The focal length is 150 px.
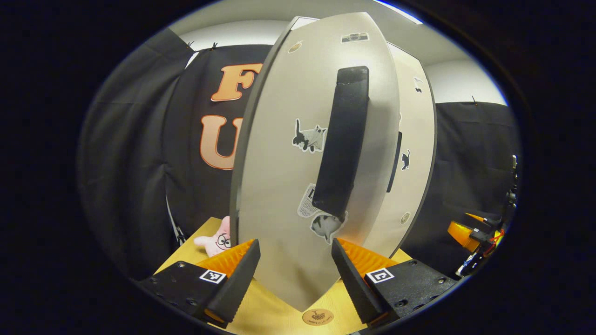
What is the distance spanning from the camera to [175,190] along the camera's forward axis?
0.633m

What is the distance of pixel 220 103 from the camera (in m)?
0.664

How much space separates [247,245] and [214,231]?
681 mm

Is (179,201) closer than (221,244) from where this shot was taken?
No

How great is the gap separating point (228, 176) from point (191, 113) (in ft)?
1.618

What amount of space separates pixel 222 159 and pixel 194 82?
61.4cm

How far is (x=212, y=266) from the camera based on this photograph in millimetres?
75

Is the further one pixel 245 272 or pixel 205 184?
pixel 205 184

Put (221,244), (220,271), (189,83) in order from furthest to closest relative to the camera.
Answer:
1. (189,83)
2. (221,244)
3. (220,271)

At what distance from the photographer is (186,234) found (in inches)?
26.29

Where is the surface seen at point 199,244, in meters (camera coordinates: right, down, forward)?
(-0.353, 0.303, 0.385)

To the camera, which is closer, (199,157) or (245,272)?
(245,272)

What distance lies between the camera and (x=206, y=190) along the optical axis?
73.8 cm

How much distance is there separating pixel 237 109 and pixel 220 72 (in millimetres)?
349

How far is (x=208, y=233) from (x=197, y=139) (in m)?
0.571

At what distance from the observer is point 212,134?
685 mm

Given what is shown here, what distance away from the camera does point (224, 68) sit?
0.626 meters

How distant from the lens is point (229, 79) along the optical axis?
2.117 feet

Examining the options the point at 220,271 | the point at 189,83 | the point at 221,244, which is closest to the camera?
the point at 220,271

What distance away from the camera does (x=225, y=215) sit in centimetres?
78.4

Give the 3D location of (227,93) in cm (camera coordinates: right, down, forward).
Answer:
(-38.4, -48.4, 65.9)

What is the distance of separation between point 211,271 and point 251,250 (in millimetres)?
51

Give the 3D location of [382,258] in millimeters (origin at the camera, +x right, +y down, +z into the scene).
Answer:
(69, 82, 86)
